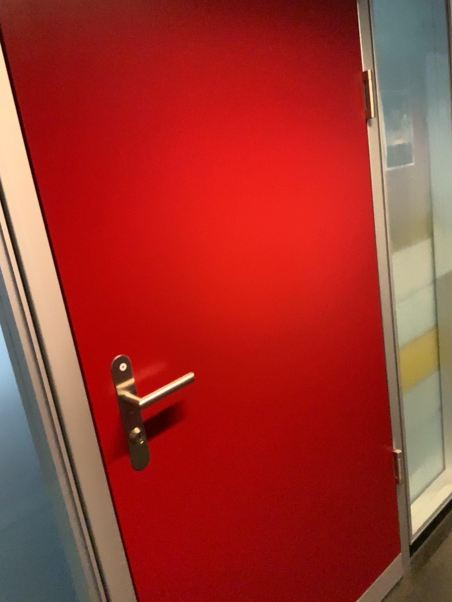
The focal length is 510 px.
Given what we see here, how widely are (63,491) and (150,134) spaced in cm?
66

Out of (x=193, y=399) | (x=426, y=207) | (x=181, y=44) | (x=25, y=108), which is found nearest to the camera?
(x=25, y=108)

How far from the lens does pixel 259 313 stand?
1.17 metres

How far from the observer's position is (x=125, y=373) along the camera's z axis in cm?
94

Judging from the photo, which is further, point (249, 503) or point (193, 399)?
point (249, 503)

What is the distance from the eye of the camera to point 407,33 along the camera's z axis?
1.69 metres

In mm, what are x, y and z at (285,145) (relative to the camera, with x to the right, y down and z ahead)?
(140, -347, 1180)

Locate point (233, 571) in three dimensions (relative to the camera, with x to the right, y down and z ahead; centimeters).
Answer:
(2, 65, 119)

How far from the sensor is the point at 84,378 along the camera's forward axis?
35.0 inches

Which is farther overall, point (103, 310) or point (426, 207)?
point (426, 207)

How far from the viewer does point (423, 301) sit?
187 cm

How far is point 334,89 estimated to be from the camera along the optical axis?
128cm

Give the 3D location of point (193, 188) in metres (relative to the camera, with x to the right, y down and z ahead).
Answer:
(-0.06, -0.21, 1.02)

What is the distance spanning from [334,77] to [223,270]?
60 cm

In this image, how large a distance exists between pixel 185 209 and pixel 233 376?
0.39 metres

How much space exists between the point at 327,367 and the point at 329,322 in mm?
121

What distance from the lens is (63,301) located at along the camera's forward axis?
851 mm

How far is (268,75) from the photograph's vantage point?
112 centimetres

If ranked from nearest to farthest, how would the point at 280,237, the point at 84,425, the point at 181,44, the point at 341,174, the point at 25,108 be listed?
the point at 25,108, the point at 84,425, the point at 181,44, the point at 280,237, the point at 341,174

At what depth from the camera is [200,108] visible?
1008 millimetres

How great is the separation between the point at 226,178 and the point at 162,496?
26.4 inches

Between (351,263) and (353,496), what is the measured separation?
2.28 ft

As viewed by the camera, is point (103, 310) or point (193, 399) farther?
point (193, 399)
